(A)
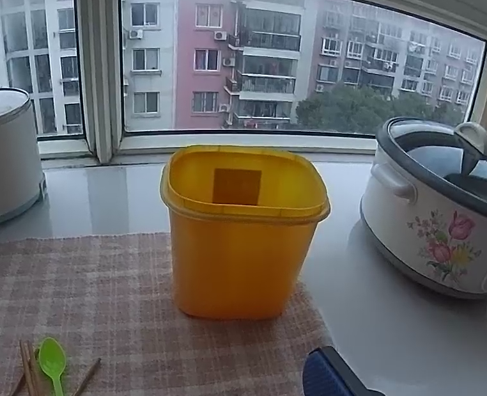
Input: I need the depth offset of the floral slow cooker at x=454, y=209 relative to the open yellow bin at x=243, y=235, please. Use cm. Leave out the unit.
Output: 7.9
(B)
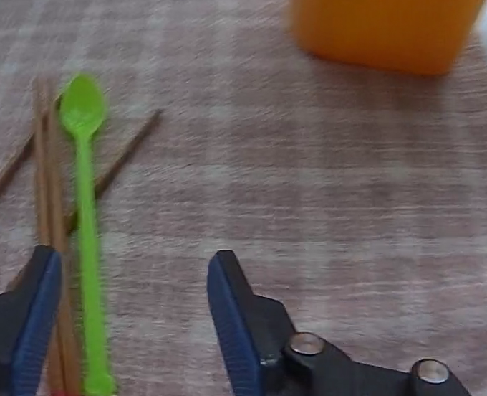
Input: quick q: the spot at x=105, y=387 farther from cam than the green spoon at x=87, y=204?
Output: No
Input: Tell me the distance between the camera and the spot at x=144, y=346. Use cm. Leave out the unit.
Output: 18.0
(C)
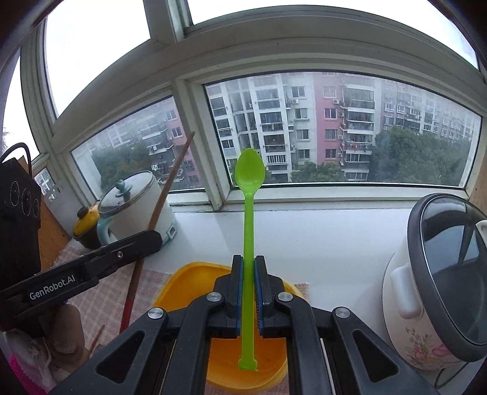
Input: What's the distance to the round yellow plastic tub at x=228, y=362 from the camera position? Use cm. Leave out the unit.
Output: 20.8
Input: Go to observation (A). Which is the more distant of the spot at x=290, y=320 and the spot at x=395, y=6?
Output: spot at x=395, y=6
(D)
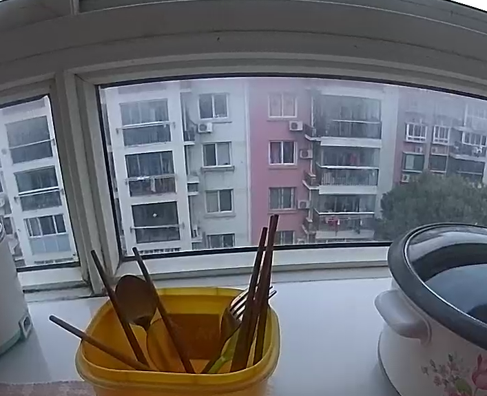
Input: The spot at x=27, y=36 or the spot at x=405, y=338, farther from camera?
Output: spot at x=27, y=36
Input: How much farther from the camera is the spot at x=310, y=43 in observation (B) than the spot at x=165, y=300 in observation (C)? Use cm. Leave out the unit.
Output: 8.4
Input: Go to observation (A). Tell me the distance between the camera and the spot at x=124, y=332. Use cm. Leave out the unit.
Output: 35.1
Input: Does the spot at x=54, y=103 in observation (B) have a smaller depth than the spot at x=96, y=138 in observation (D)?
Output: Yes
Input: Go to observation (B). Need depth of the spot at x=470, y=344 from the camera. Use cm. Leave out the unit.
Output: 18.3
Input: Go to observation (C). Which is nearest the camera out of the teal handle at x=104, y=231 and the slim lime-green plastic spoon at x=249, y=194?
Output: slim lime-green plastic spoon
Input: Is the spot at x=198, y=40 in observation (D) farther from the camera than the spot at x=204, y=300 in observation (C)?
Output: Yes
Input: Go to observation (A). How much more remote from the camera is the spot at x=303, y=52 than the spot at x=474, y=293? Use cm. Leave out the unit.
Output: 27.0
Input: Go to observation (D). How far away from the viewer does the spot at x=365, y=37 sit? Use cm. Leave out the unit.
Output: 54.7
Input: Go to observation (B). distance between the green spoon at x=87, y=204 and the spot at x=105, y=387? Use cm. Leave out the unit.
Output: 8.7
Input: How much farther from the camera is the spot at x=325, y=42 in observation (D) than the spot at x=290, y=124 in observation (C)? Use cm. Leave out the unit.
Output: 17.2
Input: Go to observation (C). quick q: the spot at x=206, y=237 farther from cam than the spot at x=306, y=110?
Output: Yes
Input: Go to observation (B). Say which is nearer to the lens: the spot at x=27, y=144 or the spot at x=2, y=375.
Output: spot at x=2, y=375
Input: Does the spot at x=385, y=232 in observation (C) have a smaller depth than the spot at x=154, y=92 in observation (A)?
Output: Yes
